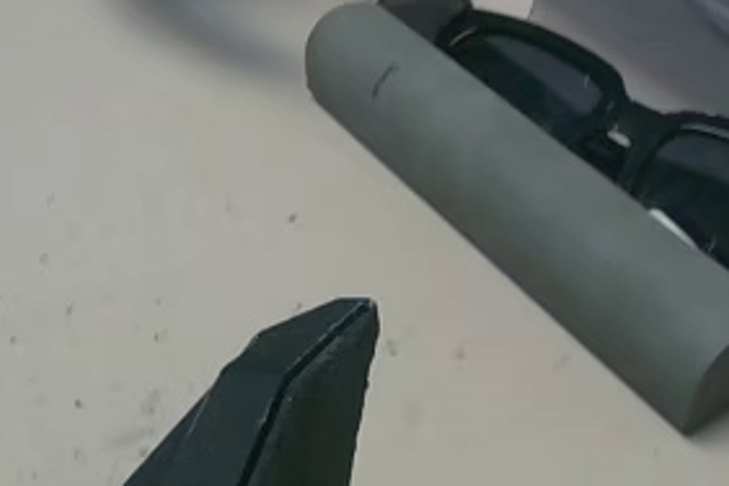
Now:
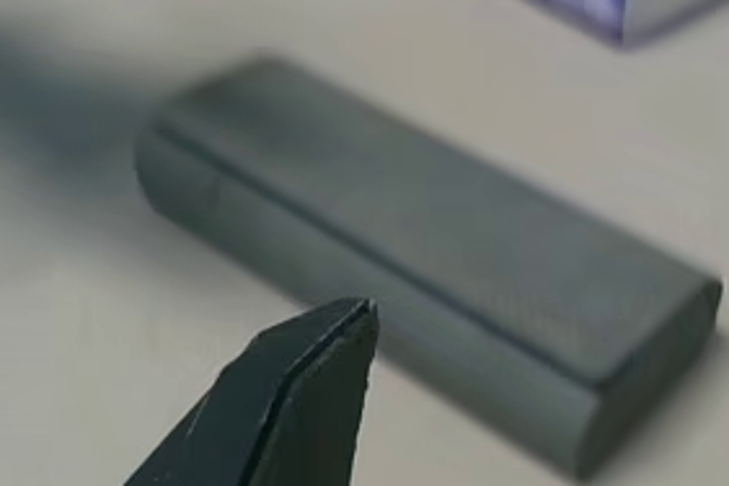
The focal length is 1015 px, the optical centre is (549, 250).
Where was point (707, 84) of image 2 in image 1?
out of view
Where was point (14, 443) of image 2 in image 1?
[137, 274]
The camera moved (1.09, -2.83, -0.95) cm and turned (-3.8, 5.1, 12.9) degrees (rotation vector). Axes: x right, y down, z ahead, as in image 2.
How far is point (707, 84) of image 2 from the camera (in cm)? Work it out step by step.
Same point in image 1: out of view, so can't triangulate
Estimated depth ~ 33.7 cm
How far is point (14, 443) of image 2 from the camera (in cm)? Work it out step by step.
Same point in image 1: (137, 274)
Lens distortion: too large to triangulate
Estimated depth ~ 21.1 cm
